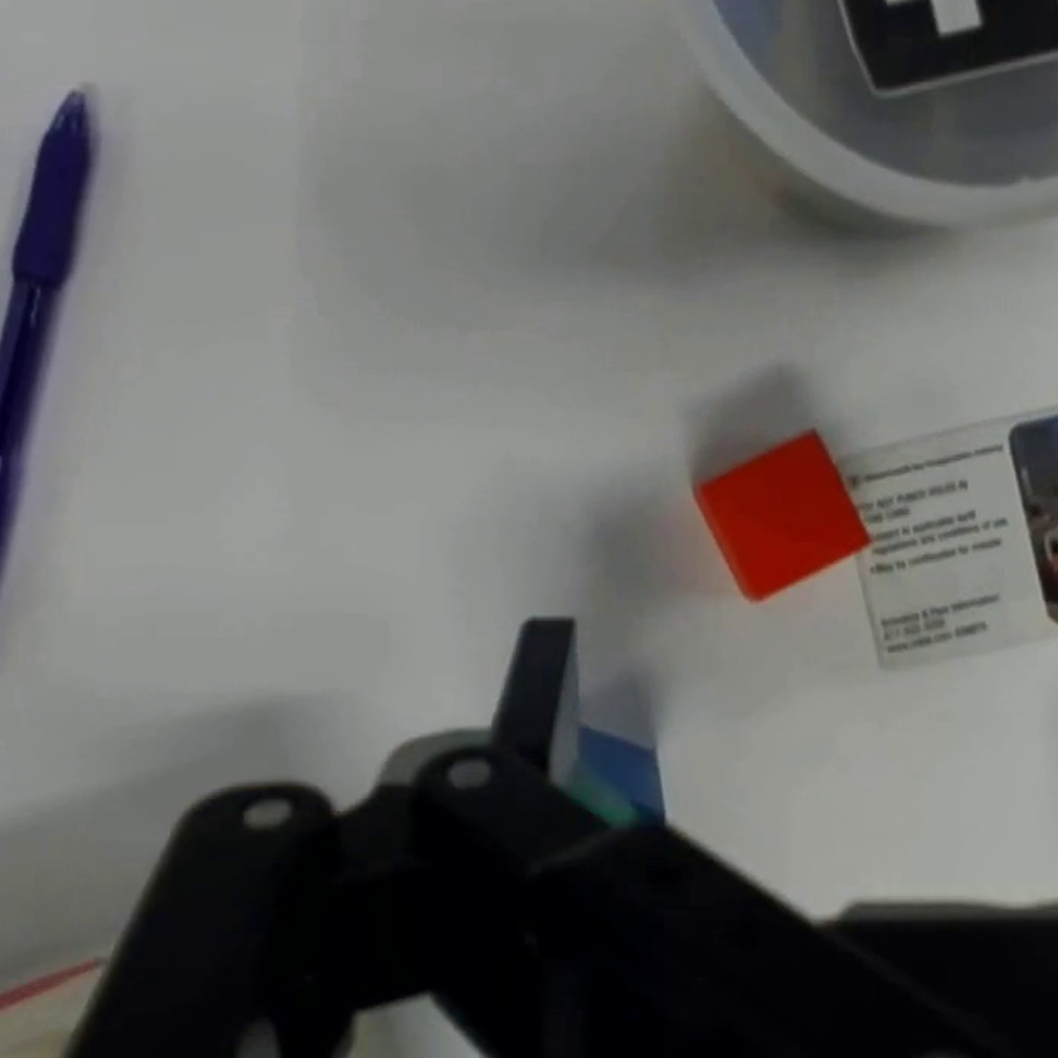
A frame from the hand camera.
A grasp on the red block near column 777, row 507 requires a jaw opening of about 3 cm.
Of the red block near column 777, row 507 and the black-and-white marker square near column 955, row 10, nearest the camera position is the black-and-white marker square.
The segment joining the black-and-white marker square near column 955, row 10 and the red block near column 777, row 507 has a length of 10 cm.
